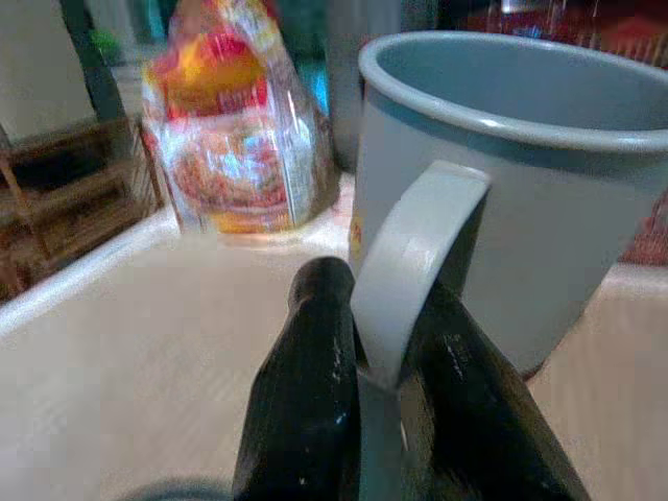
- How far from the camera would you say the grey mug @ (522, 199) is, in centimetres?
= 9.3
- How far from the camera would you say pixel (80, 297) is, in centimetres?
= 22.5
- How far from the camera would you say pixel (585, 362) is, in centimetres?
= 16.8
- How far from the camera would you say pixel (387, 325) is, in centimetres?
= 7.0
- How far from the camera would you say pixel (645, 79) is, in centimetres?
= 12.3
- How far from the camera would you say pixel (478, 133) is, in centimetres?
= 8.6
